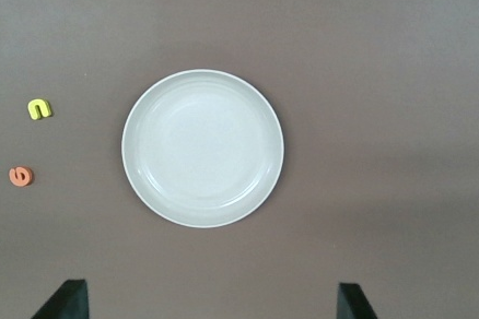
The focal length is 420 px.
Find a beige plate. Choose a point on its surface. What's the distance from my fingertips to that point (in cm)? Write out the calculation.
Where the fingertips would meet: at (216, 292), depth ≈ 16.4 cm
Beige plate: at (202, 149), depth ≈ 54.1 cm
Ahead = object depth - fingertip depth = 54.1 - 16.4 = 37.7 cm
Right of the fingertips ≈ -4.2 cm
Down from the fingertips ≈ -4.6 cm
Total distance = √(ahead² + right² + down²) = √(37.7² + (-4.2)² + (-4.6)²) = 38.2 cm
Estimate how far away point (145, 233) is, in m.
0.565
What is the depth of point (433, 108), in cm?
54.1
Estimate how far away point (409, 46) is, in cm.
52.7
